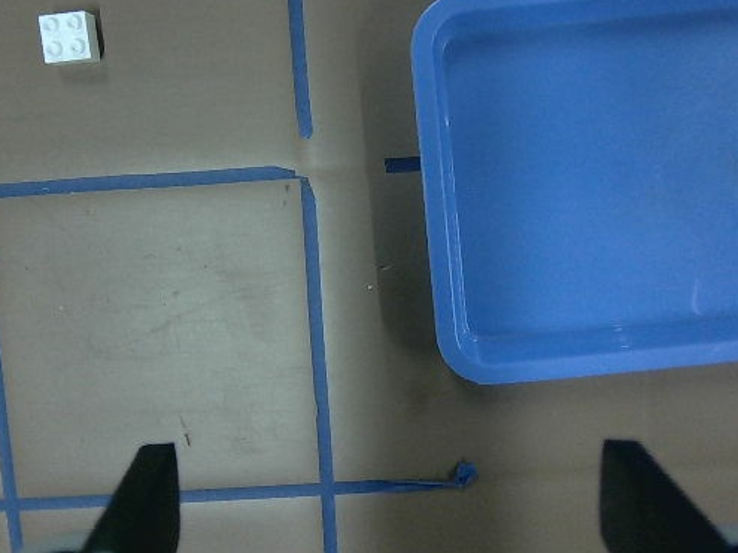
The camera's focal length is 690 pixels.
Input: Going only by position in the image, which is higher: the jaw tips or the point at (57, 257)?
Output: the point at (57, 257)
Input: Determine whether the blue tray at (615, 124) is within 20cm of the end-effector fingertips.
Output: no
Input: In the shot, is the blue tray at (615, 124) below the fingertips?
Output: no
